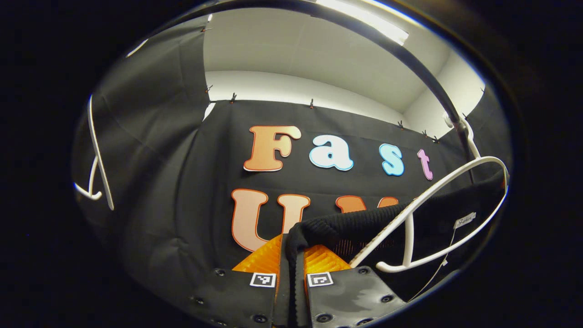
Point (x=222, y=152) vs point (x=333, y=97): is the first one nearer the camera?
Yes
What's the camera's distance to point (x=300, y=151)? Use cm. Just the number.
72.5
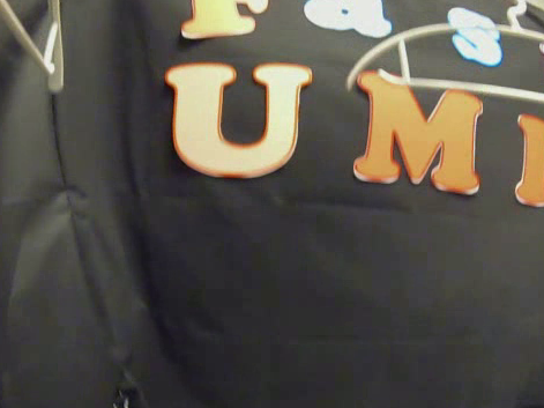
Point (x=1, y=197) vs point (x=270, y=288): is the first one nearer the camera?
Yes
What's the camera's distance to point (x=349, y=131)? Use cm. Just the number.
86.9
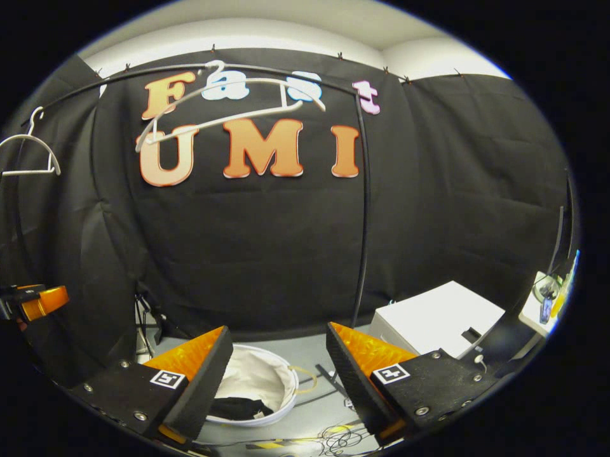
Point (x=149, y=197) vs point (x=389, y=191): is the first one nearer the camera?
Yes
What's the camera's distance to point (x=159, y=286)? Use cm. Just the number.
86.7
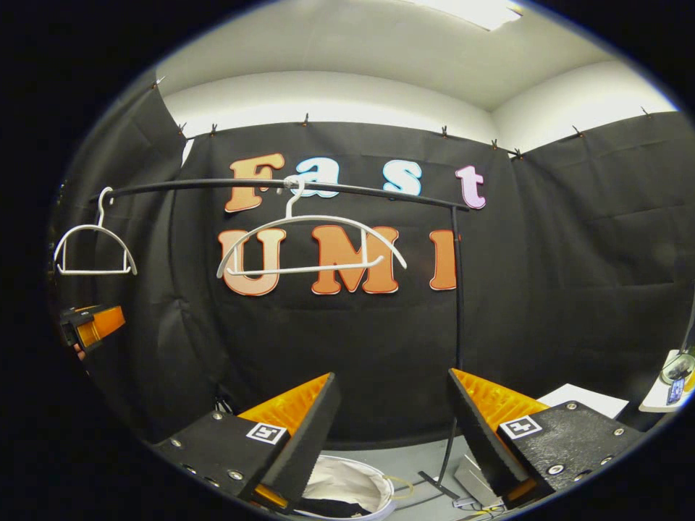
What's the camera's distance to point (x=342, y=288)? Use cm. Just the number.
96.7
